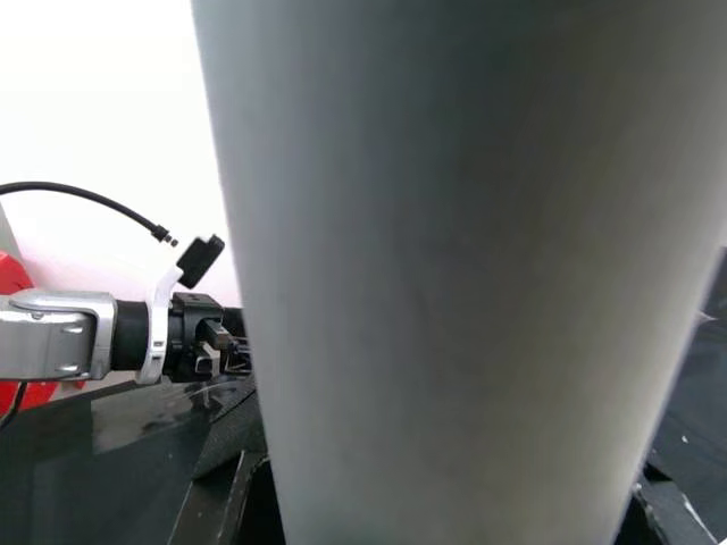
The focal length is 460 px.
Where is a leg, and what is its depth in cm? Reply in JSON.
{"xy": [456, 274], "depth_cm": 4.5}
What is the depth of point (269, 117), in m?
0.046
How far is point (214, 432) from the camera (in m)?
0.076
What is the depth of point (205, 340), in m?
0.307
